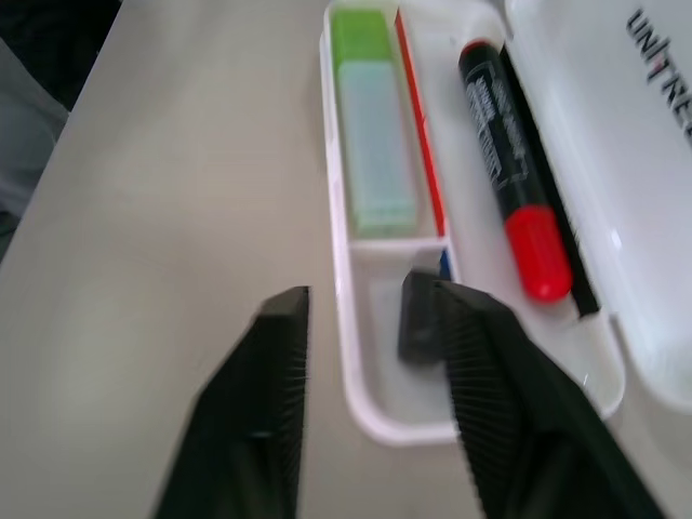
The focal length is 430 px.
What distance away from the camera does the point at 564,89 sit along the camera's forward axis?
0.17m

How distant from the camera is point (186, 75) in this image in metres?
0.20

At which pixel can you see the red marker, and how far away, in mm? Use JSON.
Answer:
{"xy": [515, 205], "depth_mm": 165}

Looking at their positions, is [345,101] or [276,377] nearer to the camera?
[276,377]

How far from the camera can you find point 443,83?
0.21 metres

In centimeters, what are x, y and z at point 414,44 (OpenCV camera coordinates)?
(3.7, -10.8, 21.2)

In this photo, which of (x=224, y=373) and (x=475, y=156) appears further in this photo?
(x=475, y=156)

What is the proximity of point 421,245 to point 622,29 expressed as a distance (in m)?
0.10

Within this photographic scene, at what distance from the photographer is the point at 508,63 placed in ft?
0.64

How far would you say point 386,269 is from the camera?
0.533 feet

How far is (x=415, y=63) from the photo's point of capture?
0.21m

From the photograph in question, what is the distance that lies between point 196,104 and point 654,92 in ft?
0.59

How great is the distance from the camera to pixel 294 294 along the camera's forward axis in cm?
9.2

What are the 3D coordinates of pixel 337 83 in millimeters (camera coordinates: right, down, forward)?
(-1, -76, 184)

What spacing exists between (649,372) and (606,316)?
0.02 meters

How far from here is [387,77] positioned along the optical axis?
0.19 meters

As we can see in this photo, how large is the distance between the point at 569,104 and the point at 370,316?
0.385ft

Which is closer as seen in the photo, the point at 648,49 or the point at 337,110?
the point at 648,49
